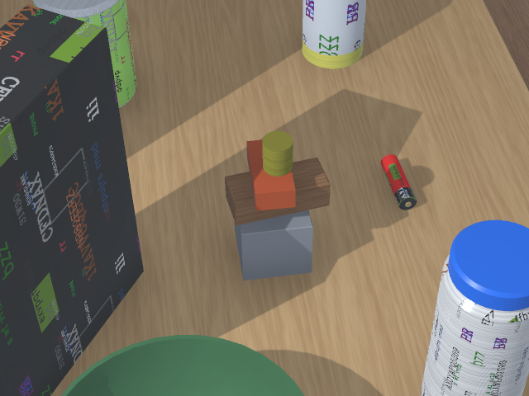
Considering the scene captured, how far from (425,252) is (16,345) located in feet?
1.021

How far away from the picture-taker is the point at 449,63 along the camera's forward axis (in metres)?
0.911

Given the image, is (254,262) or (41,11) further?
(254,262)

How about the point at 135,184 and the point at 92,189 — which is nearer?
the point at 92,189

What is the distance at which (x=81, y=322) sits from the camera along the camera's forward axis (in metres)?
0.673

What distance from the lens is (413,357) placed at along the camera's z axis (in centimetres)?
68.5

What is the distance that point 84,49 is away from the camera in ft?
1.870

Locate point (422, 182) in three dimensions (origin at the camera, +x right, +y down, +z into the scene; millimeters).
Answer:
(127, -12, 803)

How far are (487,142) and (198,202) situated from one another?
24.7cm

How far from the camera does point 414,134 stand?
843 millimetres

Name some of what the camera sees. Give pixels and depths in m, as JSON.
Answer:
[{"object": "block", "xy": [267, 184], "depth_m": 0.676}]

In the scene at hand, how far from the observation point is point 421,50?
92.4cm

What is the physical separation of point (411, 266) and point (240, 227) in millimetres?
135

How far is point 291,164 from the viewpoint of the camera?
68.1cm

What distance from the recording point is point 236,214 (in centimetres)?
69.4

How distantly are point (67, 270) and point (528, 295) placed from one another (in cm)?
28.3

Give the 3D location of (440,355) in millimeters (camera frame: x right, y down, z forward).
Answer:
(105, 93, 594)

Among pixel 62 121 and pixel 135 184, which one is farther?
pixel 135 184
